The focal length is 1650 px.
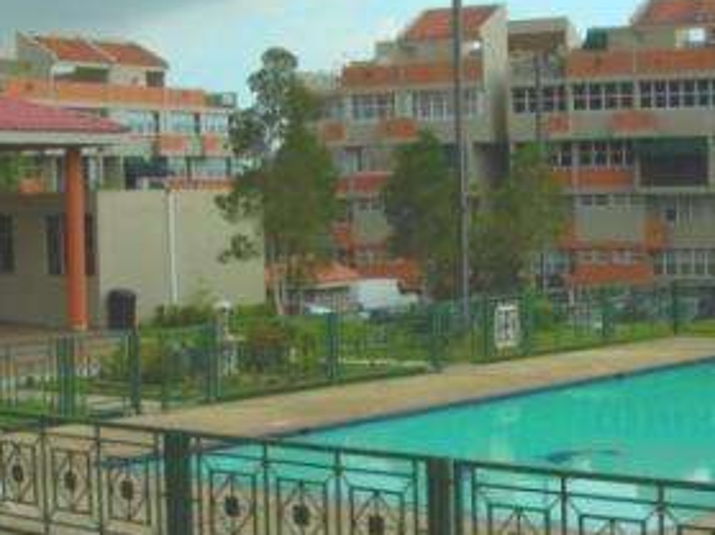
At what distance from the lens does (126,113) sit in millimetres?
80372

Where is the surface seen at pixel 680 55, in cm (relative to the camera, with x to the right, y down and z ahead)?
(1188, -784, 6015)

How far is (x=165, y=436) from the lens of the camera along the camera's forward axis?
1111 centimetres

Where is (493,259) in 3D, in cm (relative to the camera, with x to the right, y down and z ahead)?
(361, -21, 4371)

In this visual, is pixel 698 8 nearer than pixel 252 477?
No

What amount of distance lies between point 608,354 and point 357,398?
6.35 m

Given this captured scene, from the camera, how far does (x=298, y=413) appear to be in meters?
20.1

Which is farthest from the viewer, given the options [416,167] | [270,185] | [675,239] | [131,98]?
[131,98]

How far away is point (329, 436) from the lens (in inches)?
752

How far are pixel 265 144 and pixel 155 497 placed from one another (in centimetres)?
2287

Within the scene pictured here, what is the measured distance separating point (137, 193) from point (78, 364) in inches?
355

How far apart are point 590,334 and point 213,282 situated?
814cm

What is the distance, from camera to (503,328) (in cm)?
2588

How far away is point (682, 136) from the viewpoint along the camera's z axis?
6027cm

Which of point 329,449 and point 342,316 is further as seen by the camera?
point 342,316

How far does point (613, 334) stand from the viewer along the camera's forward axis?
92.4 feet

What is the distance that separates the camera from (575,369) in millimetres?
24216

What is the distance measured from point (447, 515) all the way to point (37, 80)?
6785 centimetres

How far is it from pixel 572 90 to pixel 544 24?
29.8 ft

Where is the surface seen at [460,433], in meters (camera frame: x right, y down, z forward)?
(1.26, 2.05, 20.27)

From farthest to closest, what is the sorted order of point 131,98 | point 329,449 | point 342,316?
point 131,98 > point 342,316 > point 329,449

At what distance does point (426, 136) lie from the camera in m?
40.4

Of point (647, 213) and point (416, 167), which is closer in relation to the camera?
point (416, 167)
